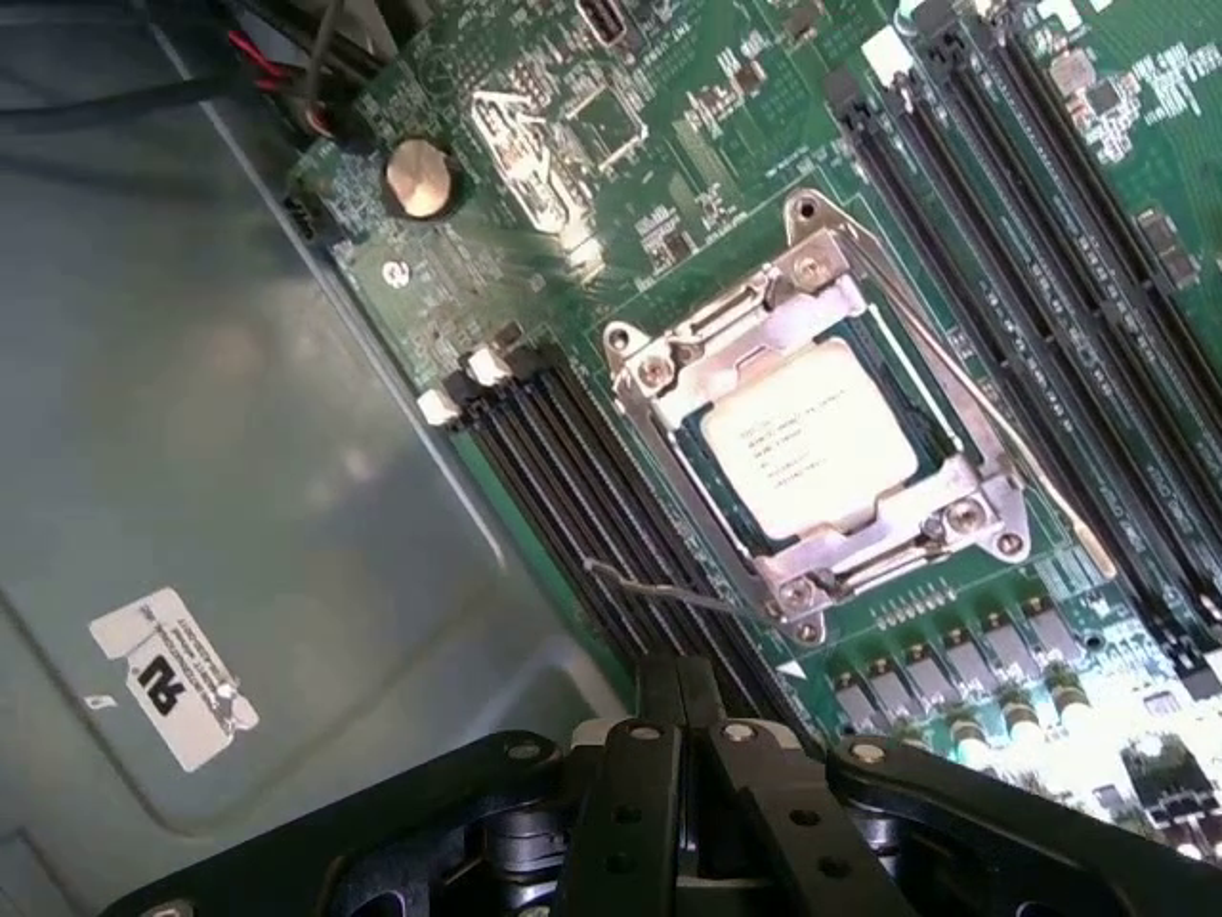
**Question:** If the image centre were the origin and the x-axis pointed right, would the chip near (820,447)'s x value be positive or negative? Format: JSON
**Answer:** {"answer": "positive"}

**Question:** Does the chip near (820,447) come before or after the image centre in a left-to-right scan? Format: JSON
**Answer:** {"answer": "after"}

